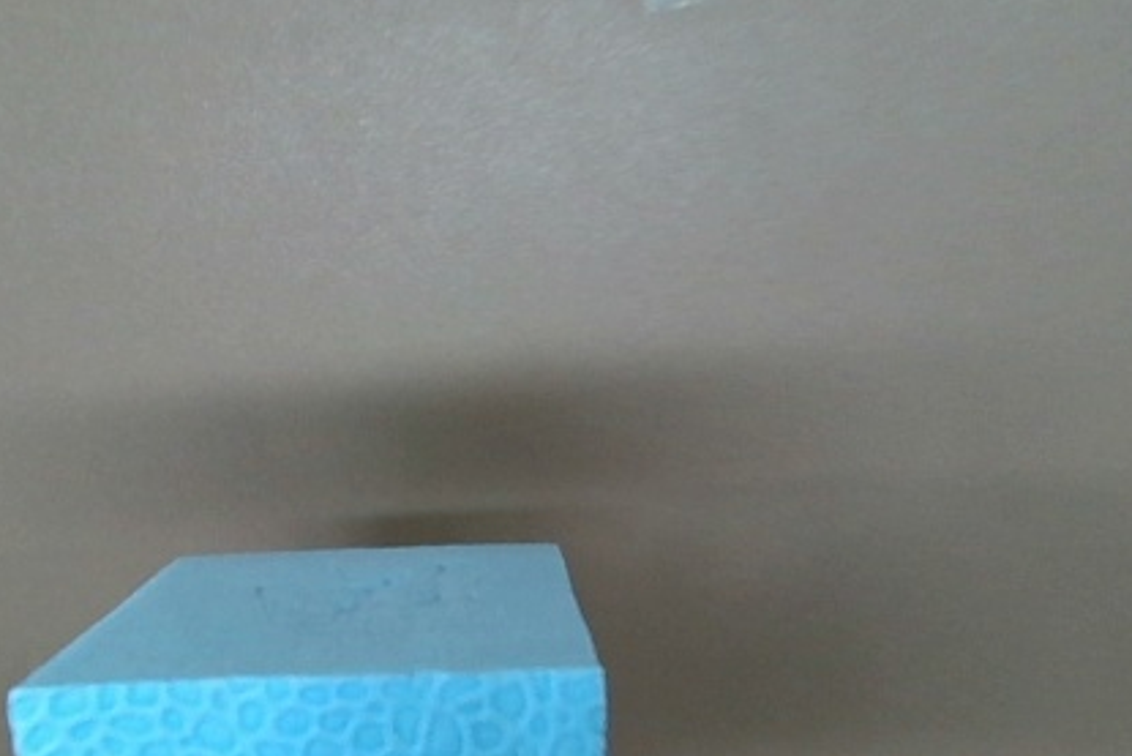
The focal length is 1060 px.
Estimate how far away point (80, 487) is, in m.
0.25
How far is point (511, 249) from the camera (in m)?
0.23
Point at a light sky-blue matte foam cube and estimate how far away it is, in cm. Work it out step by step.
Position in the image: (345, 732)
Opposite edges: (15, 736), (604, 736)
Apparent size = 604 − 15 = 589 px
Real size ≈ 6.1 cm
Depth = focal length × real size ÷ apparent size = 1060 × 6.1 ÷ 589 = 11.0 cm
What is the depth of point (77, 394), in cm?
24.6
